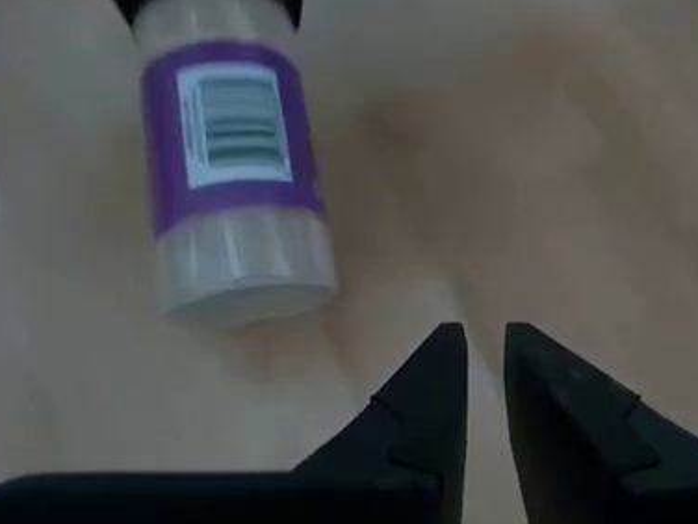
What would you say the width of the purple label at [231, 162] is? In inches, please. 1.7 inches
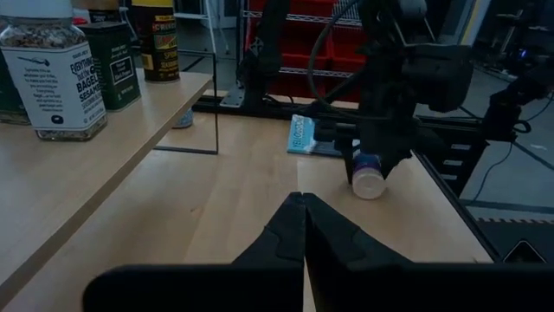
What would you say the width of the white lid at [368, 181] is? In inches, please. 1.9 inches
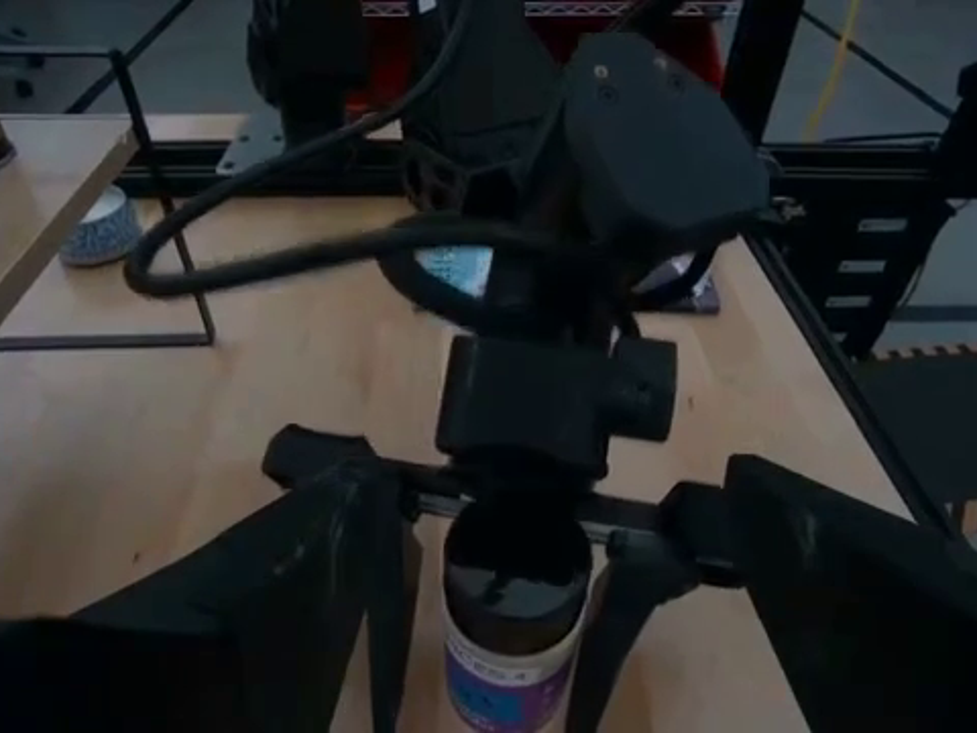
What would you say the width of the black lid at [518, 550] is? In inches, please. 1.7 inches
